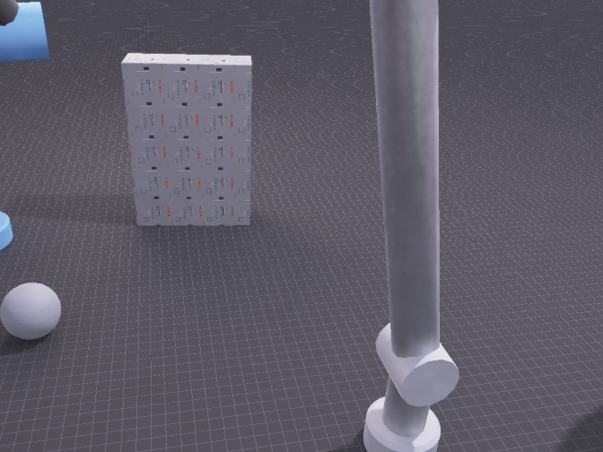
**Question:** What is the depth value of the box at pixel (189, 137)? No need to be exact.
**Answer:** 34 inches.

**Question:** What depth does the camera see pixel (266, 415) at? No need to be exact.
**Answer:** 24 inches.

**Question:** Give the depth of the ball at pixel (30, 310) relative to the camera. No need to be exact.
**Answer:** 25 inches.

